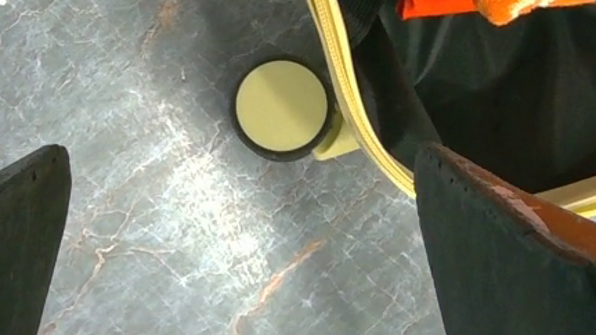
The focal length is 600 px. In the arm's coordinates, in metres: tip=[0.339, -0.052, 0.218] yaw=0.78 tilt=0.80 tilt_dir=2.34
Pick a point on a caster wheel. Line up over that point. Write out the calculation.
Caster wheel: at (282, 105)
Where the gripper would land: (238, 83)
Gap right in the image ≈ 0.023 m
Gap up in the image ≈ -0.008 m
Image right, in the arm's axes = (cos(yaw), sin(yaw)) = (cos(0.78), sin(0.78)) = (0.711, 0.703)
Image up, in the arm's axes = (-sin(yaw), cos(yaw)) = (-0.703, 0.711)
Move = gap right × image right + gap up × image up = 0.023 × (0.711, 0.703) + (-0.008) × (-0.703, 0.711) = (0.022, 0.010) m
Target = tip + move = (0.339, -0.052) + (0.022, 0.010) = (0.361, -0.042) m
Length of the move = √(0.022² + 0.010²) = 0.024 m
Lined up before moving (within 0.02 m)? 0.024 ≥ 0.02, so no
